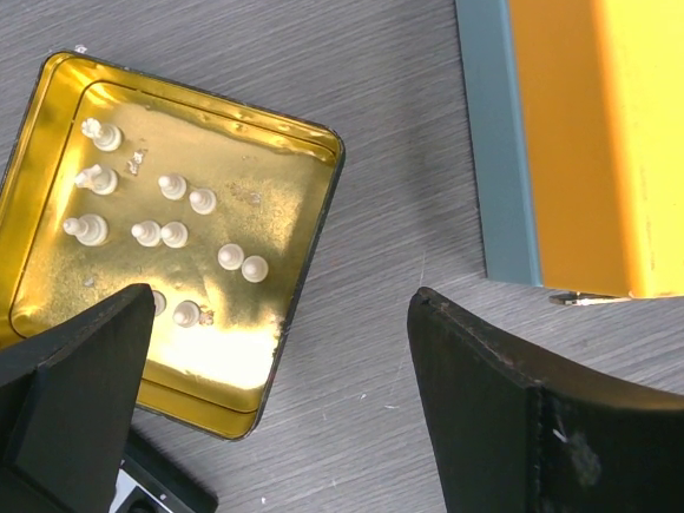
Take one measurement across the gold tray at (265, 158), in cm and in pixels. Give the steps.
True span ~ 17.6 cm
Opposite edges: (1, 189), (299, 291)
Apparent span = sqrt((299 - 1)**2 + (291 - 189)**2) = 315 px
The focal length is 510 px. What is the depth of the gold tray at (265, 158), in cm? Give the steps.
Distance = focal length * true span / apparent span = 510 * 17.6 / 315 = 28.5 cm
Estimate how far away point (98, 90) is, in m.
0.320
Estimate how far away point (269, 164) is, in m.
0.315
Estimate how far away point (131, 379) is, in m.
0.129
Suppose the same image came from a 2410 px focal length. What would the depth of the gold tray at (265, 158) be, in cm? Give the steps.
Distance = focal length * true span / apparent span = 2410 * 17.6 / 315 = 134.7 cm
